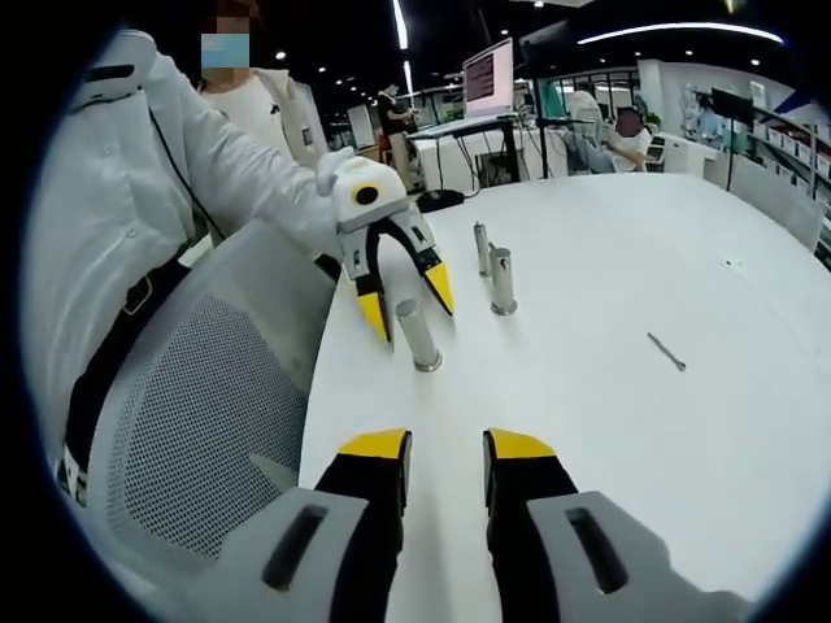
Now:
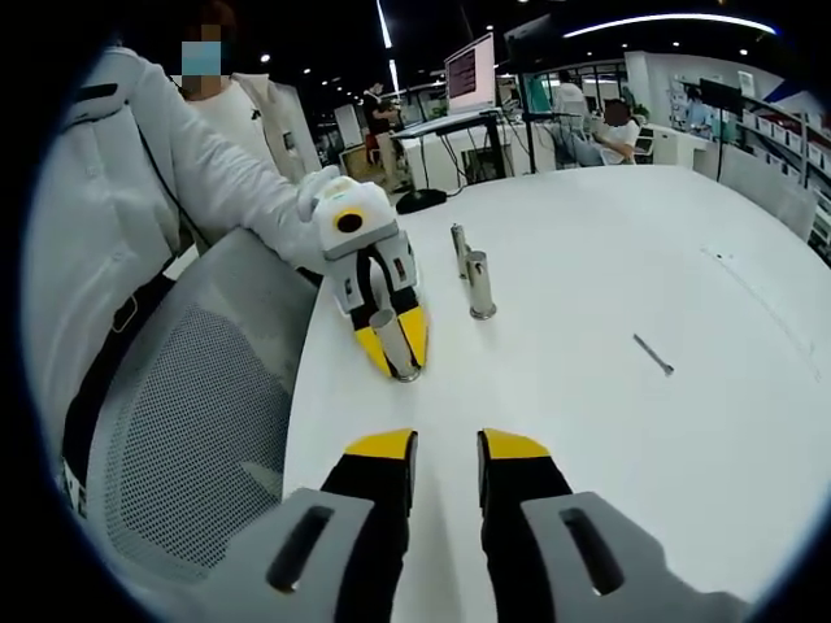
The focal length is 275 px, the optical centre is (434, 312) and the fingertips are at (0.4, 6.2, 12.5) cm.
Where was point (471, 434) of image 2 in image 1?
[478, 433]
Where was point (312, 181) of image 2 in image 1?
[330, 160]
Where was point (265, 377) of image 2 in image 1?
[278, 369]
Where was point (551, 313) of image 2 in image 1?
[569, 311]
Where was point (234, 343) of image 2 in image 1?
[247, 334]
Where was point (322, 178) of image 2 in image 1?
[340, 158]
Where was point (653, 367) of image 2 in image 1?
[667, 366]
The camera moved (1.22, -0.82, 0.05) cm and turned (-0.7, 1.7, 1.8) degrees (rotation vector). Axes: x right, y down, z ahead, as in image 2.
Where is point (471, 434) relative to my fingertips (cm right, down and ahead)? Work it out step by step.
Same point in image 1: (478, 433)
Lens distortion: too large to triangulate
Depth: about 17.9 cm
Right of the camera: about 2.7 cm
Down from the camera: about 8.6 cm
Offset = (right, down, depth) - fingertips = (2.7, 8.6, 17.9) - (0.4, 6.2, 12.5) = (2.3, 2.4, 5.4) cm
Between the fingers? no
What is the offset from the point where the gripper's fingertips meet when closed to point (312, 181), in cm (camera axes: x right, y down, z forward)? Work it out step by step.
Same point in image 1: (330, 160)
Lens distortion: too large to triangulate
Depth: about 21.4 cm
Right of the camera: about -11.3 cm
Down from the camera: about -12.1 cm
Offset = (right, down, depth) - fingertips = (-11.3, -12.1, 21.4) - (0.4, 6.2, 12.5) = (-11.7, -18.3, 8.9) cm
Between the fingers? no
